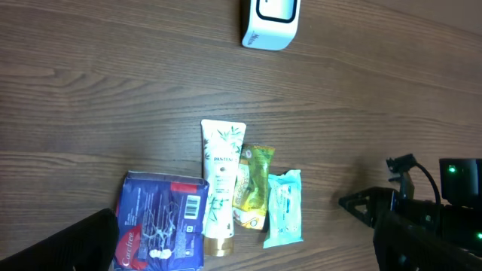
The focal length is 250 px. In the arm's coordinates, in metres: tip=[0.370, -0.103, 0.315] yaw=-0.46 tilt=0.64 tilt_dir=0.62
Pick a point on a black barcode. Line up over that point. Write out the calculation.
Black barcode: pixel (193, 202)
Spot straight below the gripper: (177, 177)
Error right in the picture ≈ 0.021 m
Error up in the picture ≈ -0.034 m
Picture right, in the arm's axes = (cos(yaw), sin(yaw)) = (cos(-0.46), sin(-0.46)) = (0.896, -0.444)
Picture up, in the arm's axes = (-sin(yaw), cos(yaw)) = (0.444, 0.896)
Move = error right × picture right + error up × picture up = 0.021 × (0.896, -0.444) + (-0.034) × (0.444, 0.896) = (0.004, -0.040) m
New position = tip + move = (0.370, -0.103) + (0.004, -0.040) = (0.374, -0.143) m
Length of the move = √(0.004² + (-0.040)²) = 0.040 m
Lined up already (within 0.02 m)? 0.040 ≥ 0.02, so no
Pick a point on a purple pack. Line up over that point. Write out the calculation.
Purple pack: pixel (161, 205)
Spot straight below the gripper: (177, 177)
Error right in the picture ≈ -0.022 m
Error up in the picture ≈ -0.038 m
Picture right, in the arm's axes = (cos(yaw), sin(yaw)) = (cos(-0.46), sin(-0.46)) = (0.896, -0.444)
Picture up, in the arm's axes = (-sin(yaw), cos(yaw)) = (0.444, 0.896)
Move = error right × picture right + error up × picture up = -0.022 × (0.896, -0.444) + (-0.038) × (0.444, 0.896) = (-0.037, -0.024) m
New position = tip + move = (0.370, -0.103) + (-0.037, -0.024) = (0.333, -0.127) m
Length of the move = √((-0.037)² + (-0.024)²) = 0.044 m
Lined up already (within 0.02 m)? 0.044 ≥ 0.02, so no
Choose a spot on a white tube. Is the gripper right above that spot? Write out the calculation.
White tube: pixel (223, 132)
Spot straight below the gripper: (177, 177)
Error right in the picture ≈ 0.074 m
Error up in the picture ≈ 0.072 m
Picture right, in the arm's axes = (cos(yaw), sin(yaw)) = (cos(-0.46), sin(-0.46)) = (0.896, -0.444)
Picture up, in the arm's axes = (-sin(yaw), cos(yaw)) = (0.444, 0.896)
Move = error right × picture right + error up × picture up = 0.074 × (0.896, -0.444) + 0.072 × (0.444, 0.896) = (0.098, 0.032) m
New position = tip + move = (0.370, -0.103) + (0.098, 0.032) = (0.468, -0.071) m
Length of the move = √(0.098² + 0.032²) = 0.103 m
Lined up (within 0.02 m)? 0.103 ≥ 0.02, so no
